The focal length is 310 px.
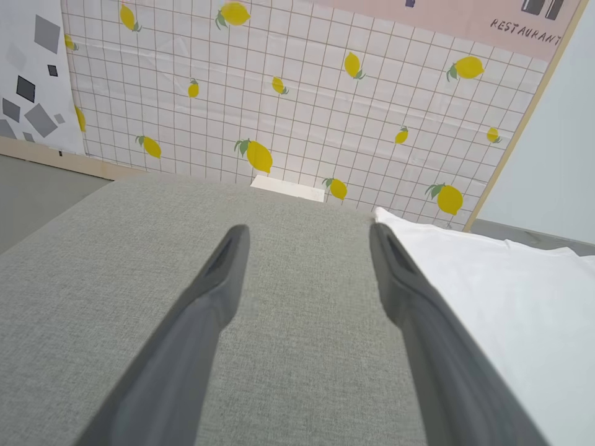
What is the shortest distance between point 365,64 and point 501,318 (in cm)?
67.8

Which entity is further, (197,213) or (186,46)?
(186,46)

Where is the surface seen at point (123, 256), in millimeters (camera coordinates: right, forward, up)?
(-158, 274, -30)

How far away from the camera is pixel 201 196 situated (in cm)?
38.6

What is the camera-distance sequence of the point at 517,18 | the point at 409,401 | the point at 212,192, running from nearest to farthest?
1. the point at 409,401
2. the point at 212,192
3. the point at 517,18

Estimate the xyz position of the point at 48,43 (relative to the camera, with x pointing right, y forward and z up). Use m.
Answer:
(-0.708, 0.804, 0.508)

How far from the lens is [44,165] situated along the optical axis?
1058mm

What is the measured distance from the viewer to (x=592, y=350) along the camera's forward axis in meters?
0.262

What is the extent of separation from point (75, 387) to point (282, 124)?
0.780 metres

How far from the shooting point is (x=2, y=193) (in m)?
0.899

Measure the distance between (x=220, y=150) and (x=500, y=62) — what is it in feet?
2.567

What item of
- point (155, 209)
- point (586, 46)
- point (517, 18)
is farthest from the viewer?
point (586, 46)

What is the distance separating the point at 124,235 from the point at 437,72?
787 millimetres

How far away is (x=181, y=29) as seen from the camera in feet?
2.454

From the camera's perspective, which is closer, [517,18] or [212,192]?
[212,192]

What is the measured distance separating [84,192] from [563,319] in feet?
3.852

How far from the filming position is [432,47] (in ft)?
2.325

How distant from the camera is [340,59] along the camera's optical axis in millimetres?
745

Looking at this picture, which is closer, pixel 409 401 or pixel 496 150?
pixel 409 401

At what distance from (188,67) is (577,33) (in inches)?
43.20

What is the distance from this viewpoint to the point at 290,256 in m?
0.304

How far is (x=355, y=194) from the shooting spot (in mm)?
942

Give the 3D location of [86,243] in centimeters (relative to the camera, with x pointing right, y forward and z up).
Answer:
(-20.2, 28.6, -1.9)
